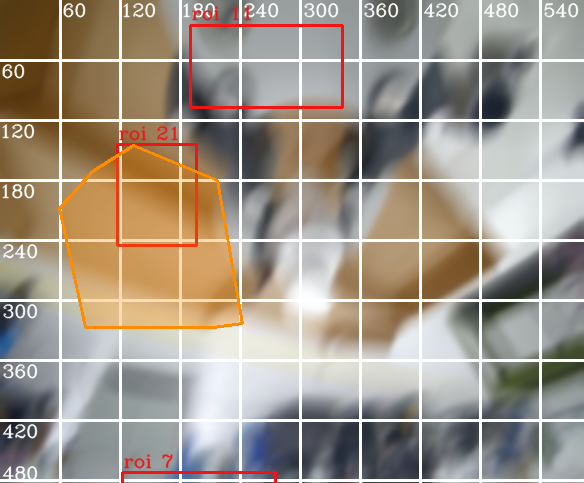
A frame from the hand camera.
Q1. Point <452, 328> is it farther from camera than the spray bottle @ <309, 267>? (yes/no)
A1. yes

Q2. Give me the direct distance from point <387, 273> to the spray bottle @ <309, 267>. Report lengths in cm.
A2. 40.3 centimetres

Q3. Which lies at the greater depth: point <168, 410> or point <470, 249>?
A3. point <168, 410>

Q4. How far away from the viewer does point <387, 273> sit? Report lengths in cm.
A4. 44.1 centimetres

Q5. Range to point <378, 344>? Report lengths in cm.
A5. 47.6 centimetres

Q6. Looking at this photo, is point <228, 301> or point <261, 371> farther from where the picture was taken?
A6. point <261, 371>

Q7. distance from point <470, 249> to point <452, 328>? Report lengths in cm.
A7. 210.2 centimetres

